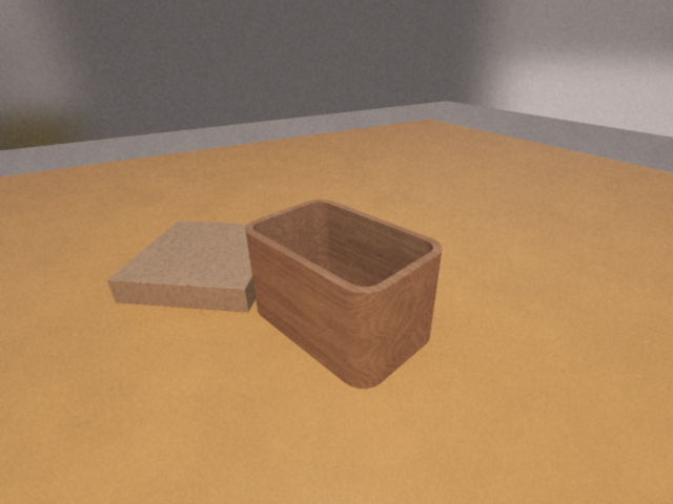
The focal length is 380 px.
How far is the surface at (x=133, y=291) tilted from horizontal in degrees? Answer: 90°.
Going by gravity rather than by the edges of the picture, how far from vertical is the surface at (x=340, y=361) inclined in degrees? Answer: 0°.
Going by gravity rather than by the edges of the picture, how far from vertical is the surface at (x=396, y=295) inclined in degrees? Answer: 0°.
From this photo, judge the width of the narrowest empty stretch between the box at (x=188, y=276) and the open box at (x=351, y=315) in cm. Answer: 0.5 cm.
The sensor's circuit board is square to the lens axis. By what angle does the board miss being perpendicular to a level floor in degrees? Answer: 29°.
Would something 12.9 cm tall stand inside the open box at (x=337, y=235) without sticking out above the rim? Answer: No.
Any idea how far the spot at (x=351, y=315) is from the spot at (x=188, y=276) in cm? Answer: 17.3 cm.
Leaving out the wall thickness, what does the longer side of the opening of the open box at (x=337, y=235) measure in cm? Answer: 12.3 cm.
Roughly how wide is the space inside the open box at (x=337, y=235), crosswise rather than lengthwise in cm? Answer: 7.6 cm.
